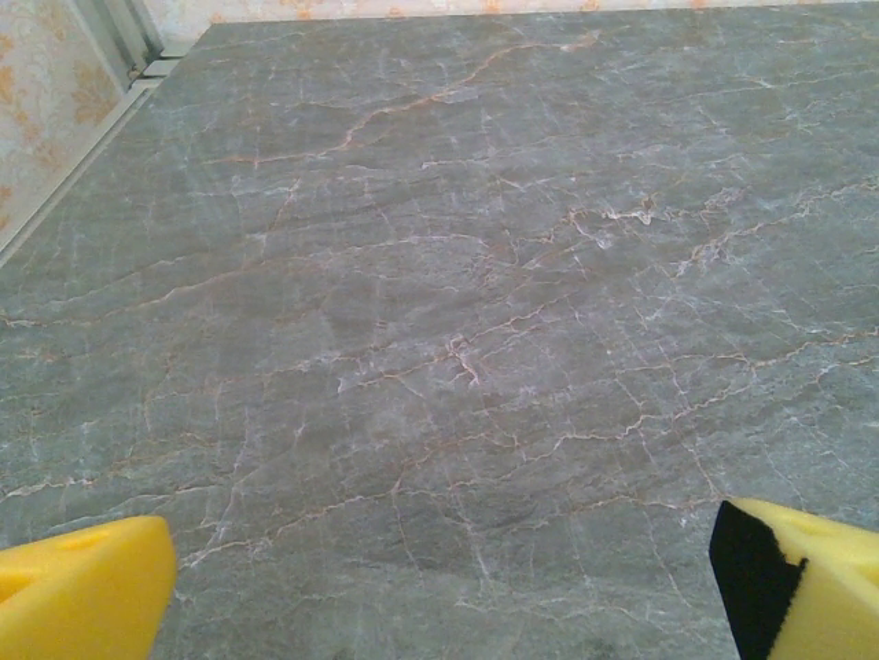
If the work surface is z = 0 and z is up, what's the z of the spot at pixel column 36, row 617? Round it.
about 0.09 meters
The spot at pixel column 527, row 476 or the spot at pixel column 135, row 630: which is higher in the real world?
the spot at pixel column 135, row 630
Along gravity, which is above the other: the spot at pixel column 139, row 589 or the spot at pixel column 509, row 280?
the spot at pixel column 139, row 589
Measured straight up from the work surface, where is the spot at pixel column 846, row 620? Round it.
about 0.08 meters
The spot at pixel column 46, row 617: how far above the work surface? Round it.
about 0.09 meters
